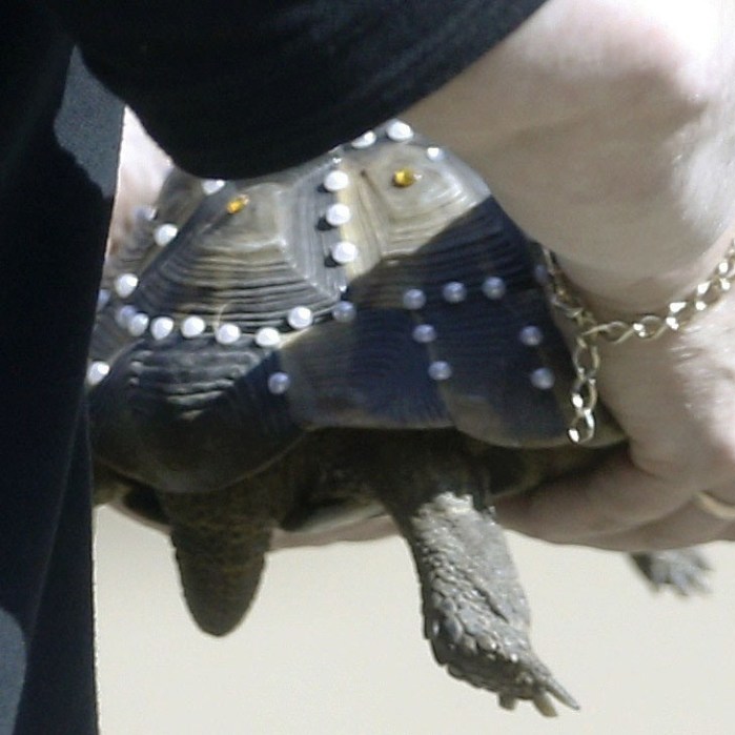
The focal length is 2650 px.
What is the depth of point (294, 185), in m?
0.704
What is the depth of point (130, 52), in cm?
48.7
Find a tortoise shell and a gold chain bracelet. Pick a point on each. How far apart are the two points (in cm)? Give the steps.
Tortoise shell: at (320, 319), depth ≈ 68.0 cm
Gold chain bracelet: at (649, 320), depth ≈ 63.4 cm
Difference in the image plane ≈ 8.2 cm
Depth difference = 68.0 - 63.4 = 4.6 cm
Straight-line distance = sqrt(difference in the image plane^2 + depth difference^2) = sqrt(8.2^2 + 4.6^2) = 9.4 cm
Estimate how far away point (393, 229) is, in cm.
68.8
